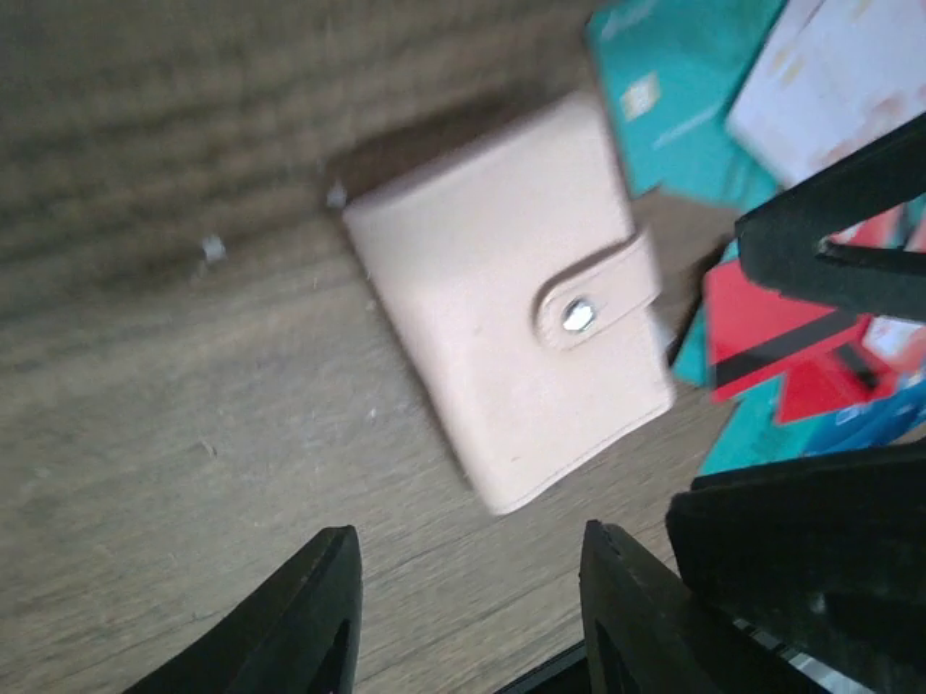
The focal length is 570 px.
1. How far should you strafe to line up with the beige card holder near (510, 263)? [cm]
1.0 cm right.
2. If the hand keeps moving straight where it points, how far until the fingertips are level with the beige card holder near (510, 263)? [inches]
About 3.0 in, forward only.
